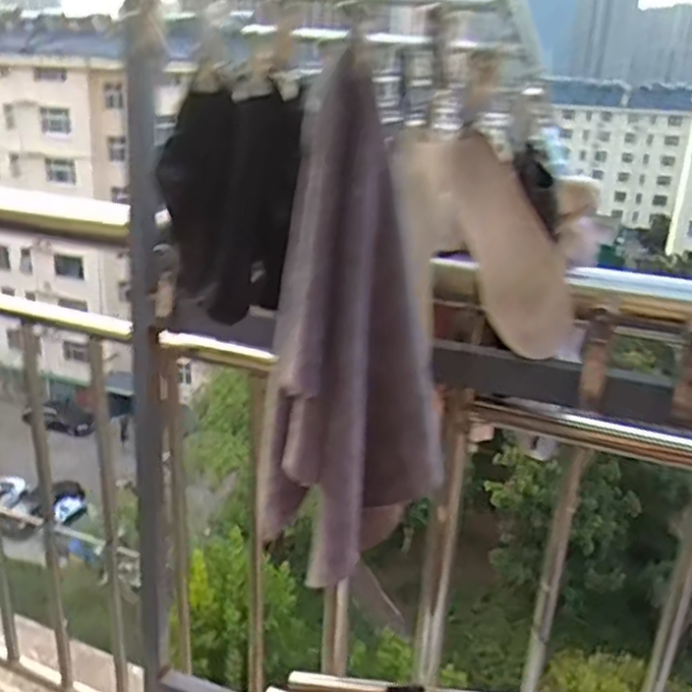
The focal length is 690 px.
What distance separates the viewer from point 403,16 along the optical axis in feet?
1.633

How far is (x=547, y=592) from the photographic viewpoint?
83.2 cm

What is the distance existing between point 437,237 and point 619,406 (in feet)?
0.815

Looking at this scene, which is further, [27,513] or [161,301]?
[27,513]

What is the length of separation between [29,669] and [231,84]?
4.089 ft

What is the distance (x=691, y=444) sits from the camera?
0.715 m

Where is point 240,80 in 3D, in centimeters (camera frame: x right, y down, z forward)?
(-9.5, -24.0, 62.5)

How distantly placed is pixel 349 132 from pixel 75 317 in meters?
0.681

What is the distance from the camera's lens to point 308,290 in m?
0.510

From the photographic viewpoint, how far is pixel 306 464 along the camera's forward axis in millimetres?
550

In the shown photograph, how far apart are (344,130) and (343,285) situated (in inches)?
4.39

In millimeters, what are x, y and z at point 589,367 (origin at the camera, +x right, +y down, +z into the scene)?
(237, 21, 675)

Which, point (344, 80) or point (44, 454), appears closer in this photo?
point (344, 80)

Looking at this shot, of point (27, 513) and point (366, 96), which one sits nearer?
point (366, 96)

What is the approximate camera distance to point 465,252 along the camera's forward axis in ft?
2.370

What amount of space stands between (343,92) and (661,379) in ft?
1.319

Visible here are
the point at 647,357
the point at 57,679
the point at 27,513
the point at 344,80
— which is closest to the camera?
the point at 344,80

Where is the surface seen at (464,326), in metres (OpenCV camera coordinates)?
(0.136, -0.022, 0.796)

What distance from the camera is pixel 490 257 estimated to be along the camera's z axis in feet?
2.287

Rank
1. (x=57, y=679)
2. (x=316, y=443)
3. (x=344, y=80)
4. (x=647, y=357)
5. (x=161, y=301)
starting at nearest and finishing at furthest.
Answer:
1. (x=344, y=80)
2. (x=316, y=443)
3. (x=647, y=357)
4. (x=161, y=301)
5. (x=57, y=679)

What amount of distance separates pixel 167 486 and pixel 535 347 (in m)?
0.595

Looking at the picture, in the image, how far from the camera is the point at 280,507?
59.4 cm

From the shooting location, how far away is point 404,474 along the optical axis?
1.908 feet
